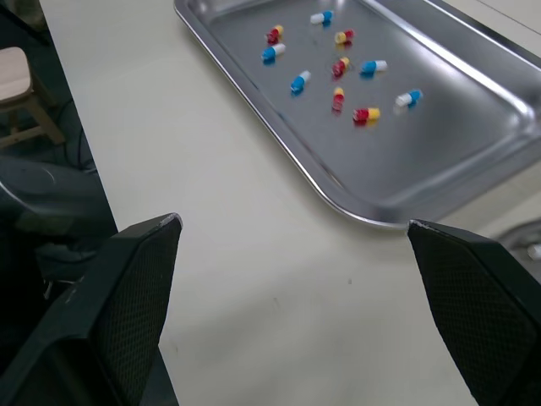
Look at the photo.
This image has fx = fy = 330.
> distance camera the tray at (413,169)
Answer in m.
0.218 m
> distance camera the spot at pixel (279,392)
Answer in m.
0.149 m
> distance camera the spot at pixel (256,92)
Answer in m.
0.231 m
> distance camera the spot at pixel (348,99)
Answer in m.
0.257 m
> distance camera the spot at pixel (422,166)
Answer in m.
0.219 m
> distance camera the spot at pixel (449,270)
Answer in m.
0.081 m
